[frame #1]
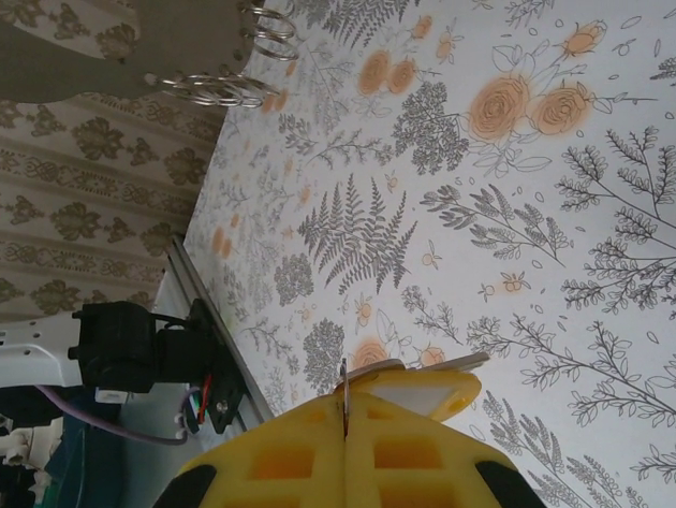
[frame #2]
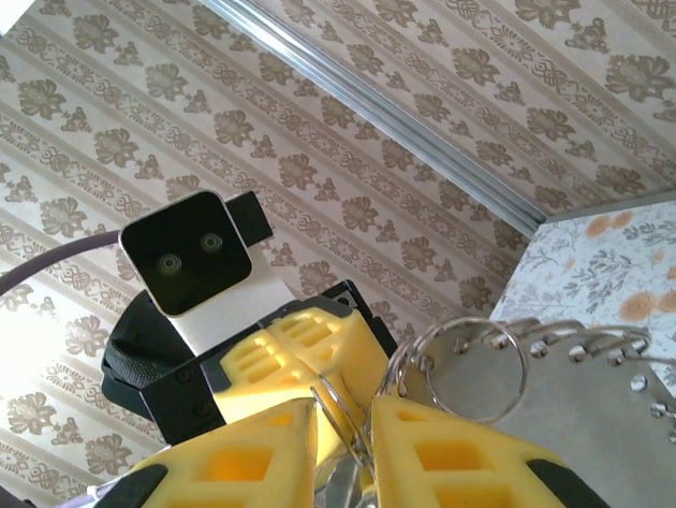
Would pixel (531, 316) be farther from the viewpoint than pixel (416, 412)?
yes
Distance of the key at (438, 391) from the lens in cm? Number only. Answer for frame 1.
12.8
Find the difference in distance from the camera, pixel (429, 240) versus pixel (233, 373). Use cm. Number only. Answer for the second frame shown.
66.7
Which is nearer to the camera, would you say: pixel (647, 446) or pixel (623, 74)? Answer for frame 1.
pixel (647, 446)
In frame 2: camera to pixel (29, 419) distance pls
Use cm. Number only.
65.2
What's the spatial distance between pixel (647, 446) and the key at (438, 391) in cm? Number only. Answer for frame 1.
11.1
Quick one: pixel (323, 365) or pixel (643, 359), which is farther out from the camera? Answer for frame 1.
pixel (323, 365)
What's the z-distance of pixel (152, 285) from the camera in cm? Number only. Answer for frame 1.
78.6
